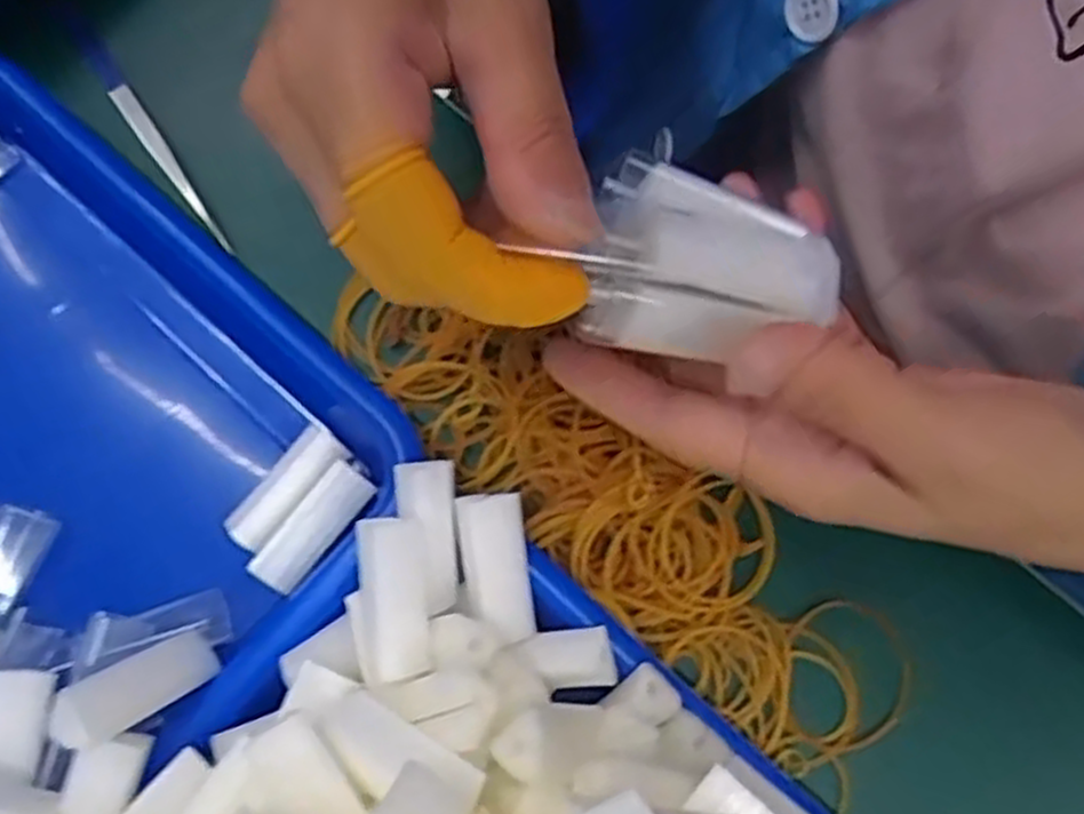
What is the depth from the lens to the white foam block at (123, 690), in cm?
26.5
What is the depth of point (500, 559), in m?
0.276
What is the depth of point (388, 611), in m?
0.263
